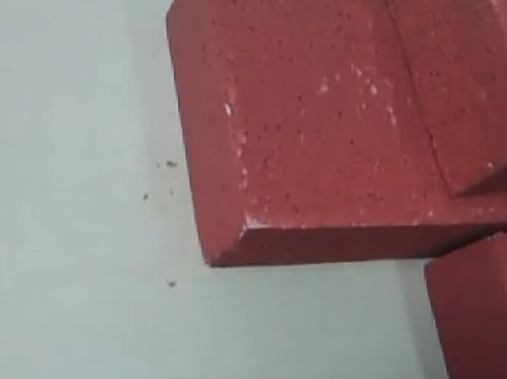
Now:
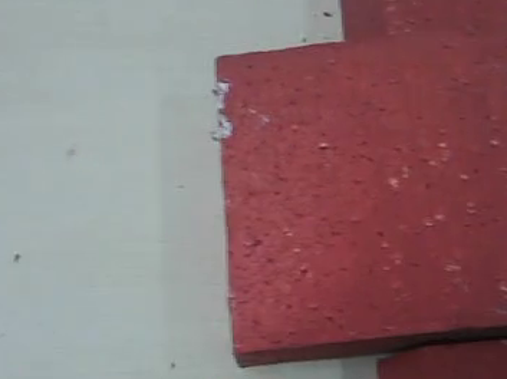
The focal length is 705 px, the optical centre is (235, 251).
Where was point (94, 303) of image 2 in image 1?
out of view
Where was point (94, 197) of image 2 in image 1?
out of view
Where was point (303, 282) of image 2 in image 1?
out of view
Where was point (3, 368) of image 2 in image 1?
out of view
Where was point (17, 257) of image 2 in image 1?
out of view
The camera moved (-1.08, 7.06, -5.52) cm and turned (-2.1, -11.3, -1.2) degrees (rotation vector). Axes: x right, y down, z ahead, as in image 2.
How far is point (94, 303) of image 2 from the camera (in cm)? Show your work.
Match in image 1: out of view, so can't triangulate
Depth ≈ 29.1 cm
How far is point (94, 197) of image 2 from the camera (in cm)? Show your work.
Match in image 1: out of view, so can't triangulate
Depth ≈ 30.3 cm
